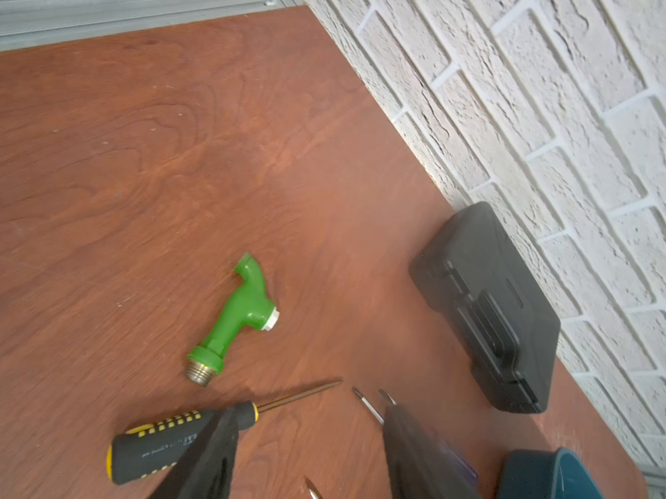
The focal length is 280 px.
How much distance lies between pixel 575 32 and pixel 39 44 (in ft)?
1.898

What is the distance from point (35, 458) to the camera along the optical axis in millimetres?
151

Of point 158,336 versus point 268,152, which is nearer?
point 158,336

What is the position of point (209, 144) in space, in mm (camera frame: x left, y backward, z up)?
(129, -282, 101)

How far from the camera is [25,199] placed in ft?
0.604

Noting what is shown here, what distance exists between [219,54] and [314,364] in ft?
1.147

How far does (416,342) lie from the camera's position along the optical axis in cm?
36.6

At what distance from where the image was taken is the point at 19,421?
151 millimetres

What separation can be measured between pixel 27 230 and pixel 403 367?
1.201 ft

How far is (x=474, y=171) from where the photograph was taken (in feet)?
1.697

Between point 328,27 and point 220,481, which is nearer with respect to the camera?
point 220,481

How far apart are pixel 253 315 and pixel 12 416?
0.496 feet

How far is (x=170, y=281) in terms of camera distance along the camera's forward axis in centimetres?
22.1

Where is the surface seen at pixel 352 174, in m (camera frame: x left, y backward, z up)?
(-0.026, -0.398, 0.098)

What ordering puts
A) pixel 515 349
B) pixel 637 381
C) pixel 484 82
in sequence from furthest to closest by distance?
pixel 637 381
pixel 484 82
pixel 515 349

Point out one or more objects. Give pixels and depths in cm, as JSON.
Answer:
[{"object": "black hard case", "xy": [477, 297], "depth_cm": 37.2}, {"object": "black-and-yellow screwdriver", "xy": [152, 448], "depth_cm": 16.3}]

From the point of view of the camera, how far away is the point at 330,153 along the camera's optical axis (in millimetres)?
387

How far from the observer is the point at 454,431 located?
355 millimetres
